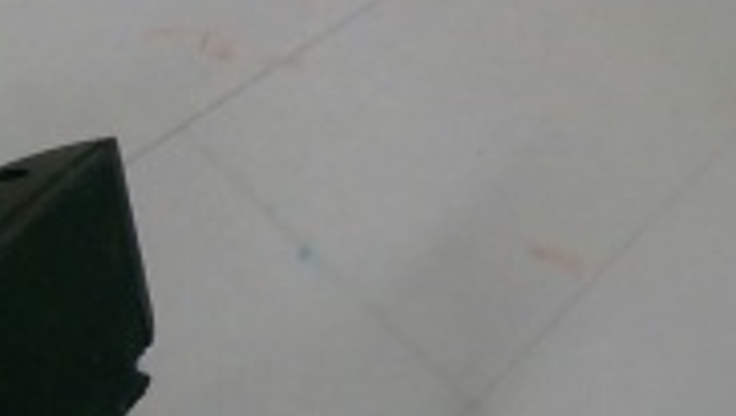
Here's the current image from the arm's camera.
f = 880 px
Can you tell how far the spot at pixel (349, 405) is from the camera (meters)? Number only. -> 0.180
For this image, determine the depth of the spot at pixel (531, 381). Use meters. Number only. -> 0.185
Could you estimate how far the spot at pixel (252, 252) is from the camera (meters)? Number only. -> 0.196
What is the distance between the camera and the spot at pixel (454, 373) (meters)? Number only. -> 0.185
